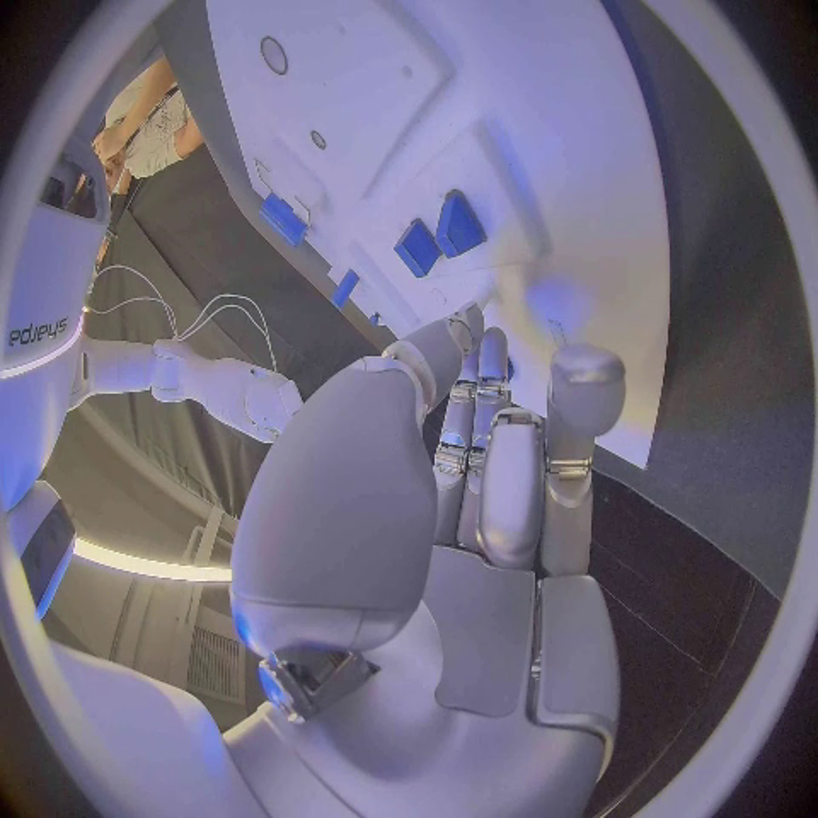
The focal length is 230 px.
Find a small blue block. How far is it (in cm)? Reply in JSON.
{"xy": [459, 229], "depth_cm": 8.6}
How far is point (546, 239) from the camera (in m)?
0.08
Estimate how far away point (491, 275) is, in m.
0.12
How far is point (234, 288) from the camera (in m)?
0.81
